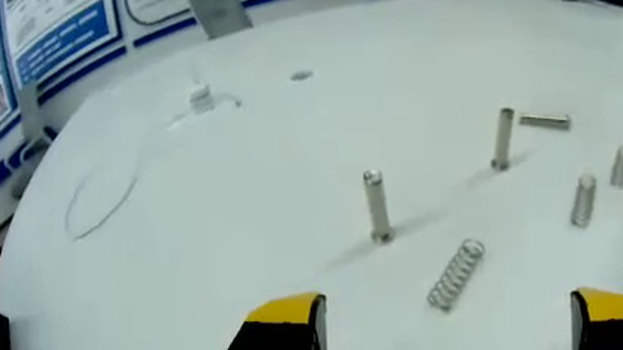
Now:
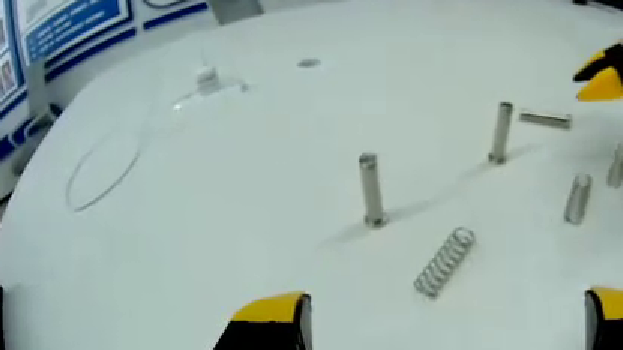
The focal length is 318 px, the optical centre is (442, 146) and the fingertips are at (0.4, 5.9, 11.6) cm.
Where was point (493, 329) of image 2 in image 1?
[507, 338]
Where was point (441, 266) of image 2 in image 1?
[453, 279]
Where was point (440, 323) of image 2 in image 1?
[453, 335]
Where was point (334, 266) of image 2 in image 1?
[344, 283]
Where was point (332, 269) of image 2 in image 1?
[343, 286]
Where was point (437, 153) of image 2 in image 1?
[439, 163]
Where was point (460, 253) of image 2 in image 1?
[470, 264]
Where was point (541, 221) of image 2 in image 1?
[547, 226]
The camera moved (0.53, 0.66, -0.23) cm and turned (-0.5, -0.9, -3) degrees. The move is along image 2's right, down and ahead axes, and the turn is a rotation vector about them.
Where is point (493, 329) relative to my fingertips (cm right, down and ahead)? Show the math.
Match in image 1: (507, 338)
Lens distortion: too large to triangulate
Depth: about 16.1 cm
Right of the camera: about 2.9 cm
Down from the camera: about 10.6 cm
From the fingertips = (right, down, depth) - fingertips = (2.9, 10.6, 16.1) - (0.4, 5.9, 11.6) = (2.5, 4.7, 4.5) cm
Between the fingers? no
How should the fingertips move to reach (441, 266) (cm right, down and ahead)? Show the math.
Match in image 1: (453, 279)
Lens distortion: too large to triangulate
Depth: about 19.0 cm
Right of the camera: about -0.1 cm
Down from the camera: about 7.5 cm
From the fingertips = (right, down, depth) - fingertips = (-0.1, 7.5, 19.0) - (0.4, 5.9, 11.6) = (-0.5, 1.6, 7.4) cm
Between the fingers? no
